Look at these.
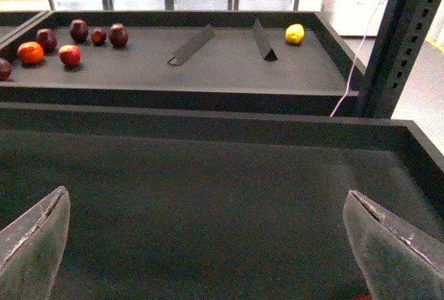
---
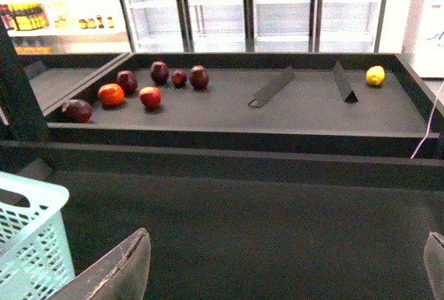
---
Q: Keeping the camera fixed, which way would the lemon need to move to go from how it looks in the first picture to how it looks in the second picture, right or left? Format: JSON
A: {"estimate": "right"}
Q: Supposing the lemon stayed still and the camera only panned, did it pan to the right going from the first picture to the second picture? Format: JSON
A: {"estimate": "no"}
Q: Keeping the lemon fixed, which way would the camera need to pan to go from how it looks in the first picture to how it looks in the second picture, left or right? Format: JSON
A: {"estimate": "left"}
